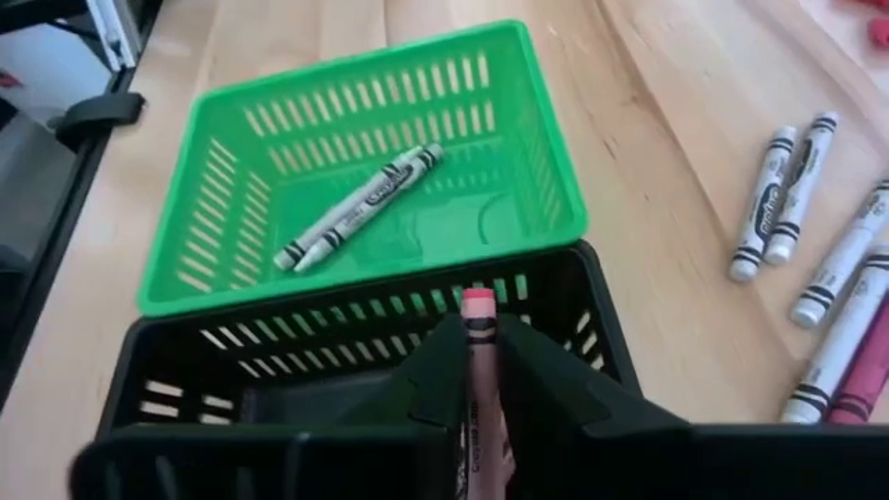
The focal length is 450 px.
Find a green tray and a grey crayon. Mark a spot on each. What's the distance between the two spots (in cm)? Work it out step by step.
Green tray: at (250, 165), depth ≈ 22.4 cm
Grey crayon: at (357, 213), depth ≈ 21.5 cm
Offset in the image plane ≈ 6.0 cm
Depth offset = 22.4 − 21.5 = 0.9 cm
Straight-line distance = √(offset in the image plane² + depth offset²) = √(6.0² + 0.9²) = 6.1 cm
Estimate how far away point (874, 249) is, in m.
0.167
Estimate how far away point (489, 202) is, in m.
0.214
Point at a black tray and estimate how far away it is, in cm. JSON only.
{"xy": [347, 346], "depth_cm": 16.7}
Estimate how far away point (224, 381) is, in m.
0.172
